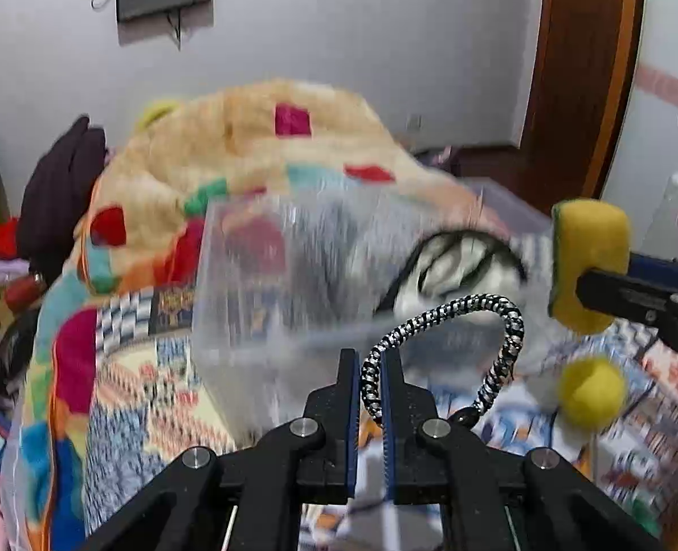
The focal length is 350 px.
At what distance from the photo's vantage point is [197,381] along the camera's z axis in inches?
8.32

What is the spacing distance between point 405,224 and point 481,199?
0.315 feet

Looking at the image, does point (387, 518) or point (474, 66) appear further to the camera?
point (474, 66)

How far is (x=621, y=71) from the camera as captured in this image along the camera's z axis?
0.75 m

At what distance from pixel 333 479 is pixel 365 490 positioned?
0.11 meters

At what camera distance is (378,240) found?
367 mm

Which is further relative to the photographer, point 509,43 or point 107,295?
point 509,43

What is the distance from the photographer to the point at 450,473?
6.5 centimetres

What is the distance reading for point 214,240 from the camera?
0.22 metres

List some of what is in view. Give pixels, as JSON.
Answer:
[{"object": "clear plastic bin", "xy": [258, 302]}]

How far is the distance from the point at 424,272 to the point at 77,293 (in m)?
0.54

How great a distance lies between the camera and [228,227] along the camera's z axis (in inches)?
10.48

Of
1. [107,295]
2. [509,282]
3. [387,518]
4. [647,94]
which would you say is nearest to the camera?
[387,518]

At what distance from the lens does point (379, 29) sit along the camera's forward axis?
54.18 inches

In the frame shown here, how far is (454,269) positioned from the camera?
25.7 centimetres

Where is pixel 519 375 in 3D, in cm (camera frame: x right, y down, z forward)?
(12.2, 6.9, 20.9)

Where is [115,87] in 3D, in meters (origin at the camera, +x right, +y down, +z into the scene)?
(-0.962, -0.774, 1.095)

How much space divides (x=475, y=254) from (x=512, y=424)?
0.13 metres
